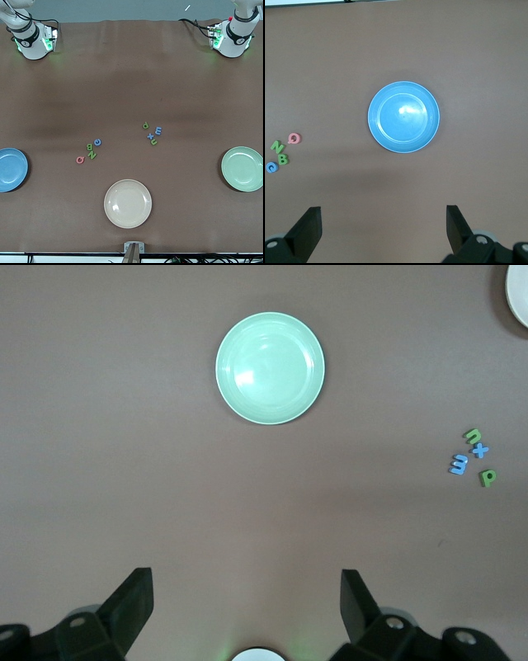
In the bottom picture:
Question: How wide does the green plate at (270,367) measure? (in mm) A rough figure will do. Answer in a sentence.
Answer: I'd put it at 202 millimeters.

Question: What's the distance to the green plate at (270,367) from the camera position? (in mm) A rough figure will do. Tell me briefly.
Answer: 603 millimeters from the camera.

